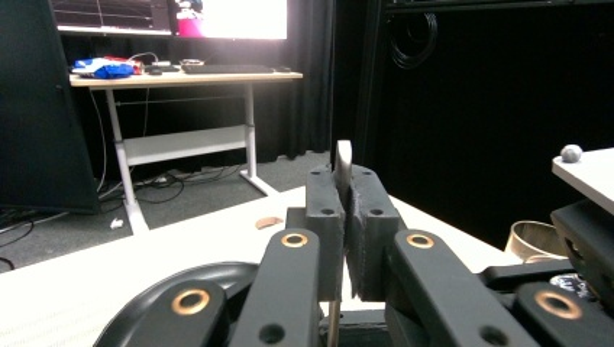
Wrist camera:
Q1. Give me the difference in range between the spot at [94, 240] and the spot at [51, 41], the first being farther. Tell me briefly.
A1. Approximately 0.30 meters.

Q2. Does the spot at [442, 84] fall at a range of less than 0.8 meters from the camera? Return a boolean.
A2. false

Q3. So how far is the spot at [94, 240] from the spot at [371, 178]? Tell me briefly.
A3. Looks like 1.70 meters.

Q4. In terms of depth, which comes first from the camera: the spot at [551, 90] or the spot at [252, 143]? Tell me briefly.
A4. Going with the spot at [551, 90].

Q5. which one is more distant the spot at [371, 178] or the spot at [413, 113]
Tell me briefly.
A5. The spot at [413, 113] is more distant.

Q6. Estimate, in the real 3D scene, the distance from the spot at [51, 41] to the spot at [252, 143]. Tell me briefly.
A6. Approximately 1.08 meters.

